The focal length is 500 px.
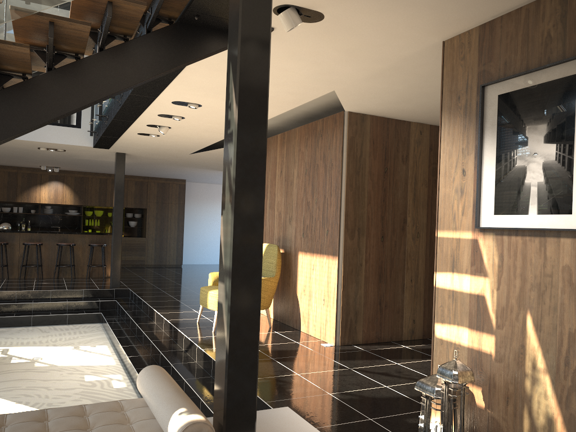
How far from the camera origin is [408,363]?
16.7ft

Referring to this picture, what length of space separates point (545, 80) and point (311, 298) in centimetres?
403

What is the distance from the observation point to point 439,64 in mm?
4020

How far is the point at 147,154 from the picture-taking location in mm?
10025

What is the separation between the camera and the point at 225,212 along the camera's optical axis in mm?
2577

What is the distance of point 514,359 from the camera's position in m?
2.90

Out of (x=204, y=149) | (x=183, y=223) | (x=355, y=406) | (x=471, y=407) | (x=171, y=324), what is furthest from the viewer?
(x=183, y=223)

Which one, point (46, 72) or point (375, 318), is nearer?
point (46, 72)

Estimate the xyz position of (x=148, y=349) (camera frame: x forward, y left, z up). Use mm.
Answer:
(6524, 1828, -1651)

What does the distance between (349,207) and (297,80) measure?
1.72 m

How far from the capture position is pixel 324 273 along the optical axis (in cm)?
596

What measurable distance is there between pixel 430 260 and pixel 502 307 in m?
3.33

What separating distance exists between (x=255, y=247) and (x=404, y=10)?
69.3 inches

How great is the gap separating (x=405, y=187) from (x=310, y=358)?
2388mm

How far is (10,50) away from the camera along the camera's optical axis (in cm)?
256

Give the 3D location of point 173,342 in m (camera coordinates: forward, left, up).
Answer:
(6.34, 1.46, -1.52)

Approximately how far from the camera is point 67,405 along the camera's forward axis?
5.04 m

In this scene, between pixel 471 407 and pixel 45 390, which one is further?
pixel 45 390

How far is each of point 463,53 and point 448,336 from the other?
6.26 feet

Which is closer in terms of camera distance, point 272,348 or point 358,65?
point 358,65

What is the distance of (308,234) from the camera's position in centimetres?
635

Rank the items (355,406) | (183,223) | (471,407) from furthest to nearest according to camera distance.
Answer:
(183,223), (355,406), (471,407)

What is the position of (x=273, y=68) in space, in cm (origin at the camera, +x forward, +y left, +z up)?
(428, 12, 133)
